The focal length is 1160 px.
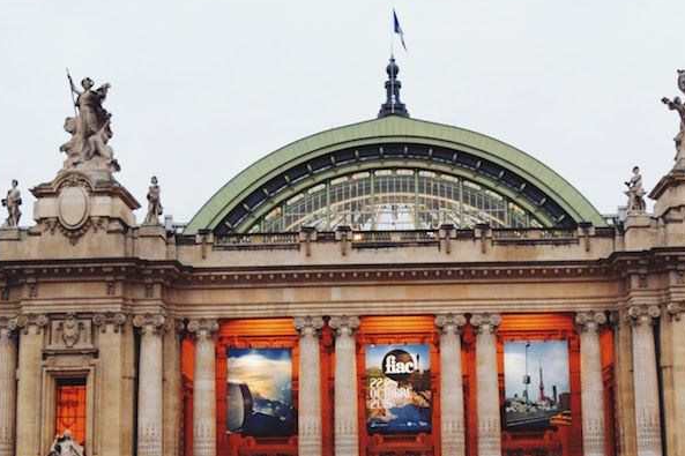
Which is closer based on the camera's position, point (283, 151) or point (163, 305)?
point (163, 305)

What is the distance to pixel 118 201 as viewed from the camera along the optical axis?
61.7 m

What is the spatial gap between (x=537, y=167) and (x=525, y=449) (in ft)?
57.2

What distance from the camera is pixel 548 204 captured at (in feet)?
235

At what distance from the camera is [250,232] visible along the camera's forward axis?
6598 cm

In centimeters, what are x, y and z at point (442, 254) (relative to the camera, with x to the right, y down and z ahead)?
(536, 142, 6187)

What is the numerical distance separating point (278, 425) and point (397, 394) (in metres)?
6.34

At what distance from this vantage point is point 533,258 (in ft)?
203

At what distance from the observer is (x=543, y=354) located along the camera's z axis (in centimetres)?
5957

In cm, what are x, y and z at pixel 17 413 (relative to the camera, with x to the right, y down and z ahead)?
(-1644, 945, 5943)

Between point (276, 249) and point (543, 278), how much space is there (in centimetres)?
1439

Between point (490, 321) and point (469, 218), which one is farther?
point (469, 218)

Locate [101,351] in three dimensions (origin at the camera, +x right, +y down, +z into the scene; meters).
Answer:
(-12.18, 6.27, 59.25)

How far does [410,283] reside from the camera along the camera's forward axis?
203 feet

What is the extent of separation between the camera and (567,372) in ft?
195

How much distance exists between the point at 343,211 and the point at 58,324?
66.3 ft

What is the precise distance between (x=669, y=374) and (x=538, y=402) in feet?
22.3

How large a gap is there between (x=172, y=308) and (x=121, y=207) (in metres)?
5.93

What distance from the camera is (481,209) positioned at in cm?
7256

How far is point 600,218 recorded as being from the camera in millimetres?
69942
